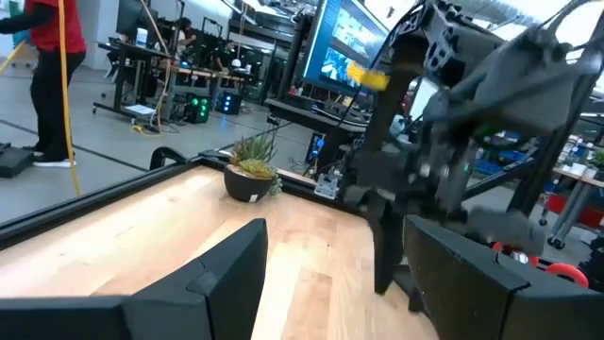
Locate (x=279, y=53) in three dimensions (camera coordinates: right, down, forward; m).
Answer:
(-0.408, -1.965, 5.013)

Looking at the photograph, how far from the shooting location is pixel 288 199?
687mm

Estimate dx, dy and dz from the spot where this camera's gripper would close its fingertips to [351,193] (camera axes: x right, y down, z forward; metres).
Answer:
(0.043, 0.004, 0.233)

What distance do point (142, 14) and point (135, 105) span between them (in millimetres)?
1093

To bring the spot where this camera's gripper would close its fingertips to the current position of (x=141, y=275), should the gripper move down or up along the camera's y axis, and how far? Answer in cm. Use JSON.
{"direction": "down", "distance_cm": 9.5}

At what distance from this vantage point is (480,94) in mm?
221

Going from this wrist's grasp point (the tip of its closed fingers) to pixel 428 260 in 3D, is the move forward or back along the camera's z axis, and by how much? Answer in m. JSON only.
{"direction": "back", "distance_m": 0.023}

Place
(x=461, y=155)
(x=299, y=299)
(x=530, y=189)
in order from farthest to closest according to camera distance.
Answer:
(x=530, y=189) → (x=299, y=299) → (x=461, y=155)

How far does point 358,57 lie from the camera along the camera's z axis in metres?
1.531

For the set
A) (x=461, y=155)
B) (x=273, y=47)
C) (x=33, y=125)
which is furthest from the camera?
(x=273, y=47)

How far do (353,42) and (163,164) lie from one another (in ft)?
3.654

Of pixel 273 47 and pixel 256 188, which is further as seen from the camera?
pixel 273 47

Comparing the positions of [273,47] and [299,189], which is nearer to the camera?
[299,189]

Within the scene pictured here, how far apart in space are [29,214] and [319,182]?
0.558 meters

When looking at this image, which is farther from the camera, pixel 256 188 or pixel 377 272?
pixel 256 188

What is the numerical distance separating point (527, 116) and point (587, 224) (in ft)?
15.283

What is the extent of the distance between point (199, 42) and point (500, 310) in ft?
16.208

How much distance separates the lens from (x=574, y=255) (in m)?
3.395

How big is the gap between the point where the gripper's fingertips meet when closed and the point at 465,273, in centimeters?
4.8

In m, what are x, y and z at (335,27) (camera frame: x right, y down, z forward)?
(0.129, -0.606, 1.272)

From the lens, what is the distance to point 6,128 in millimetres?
2668

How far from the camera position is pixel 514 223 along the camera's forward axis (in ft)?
0.685

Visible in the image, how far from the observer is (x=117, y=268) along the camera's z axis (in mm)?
336

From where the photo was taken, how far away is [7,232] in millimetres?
322

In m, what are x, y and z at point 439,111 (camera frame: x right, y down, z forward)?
(0.121, -0.055, 0.274)

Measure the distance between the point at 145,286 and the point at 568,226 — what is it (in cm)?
469.8

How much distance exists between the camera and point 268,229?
527mm
